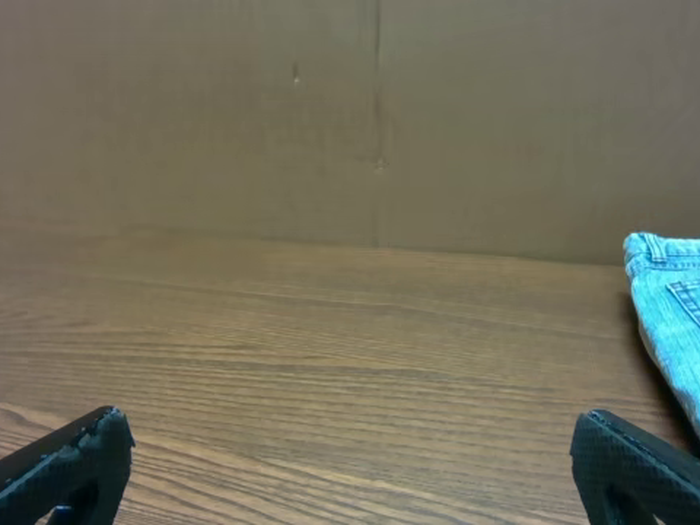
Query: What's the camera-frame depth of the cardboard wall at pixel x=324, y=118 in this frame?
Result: 582 millimeters
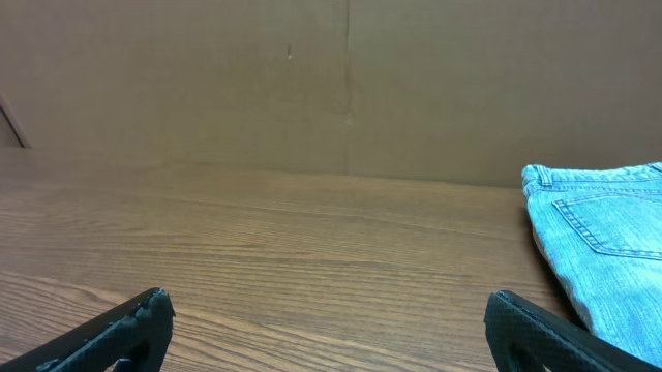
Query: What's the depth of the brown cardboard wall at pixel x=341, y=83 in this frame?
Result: 569 millimeters
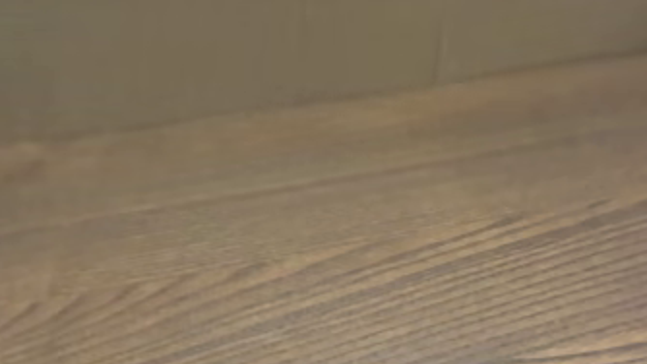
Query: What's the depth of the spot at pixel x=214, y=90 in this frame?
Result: 606 millimeters
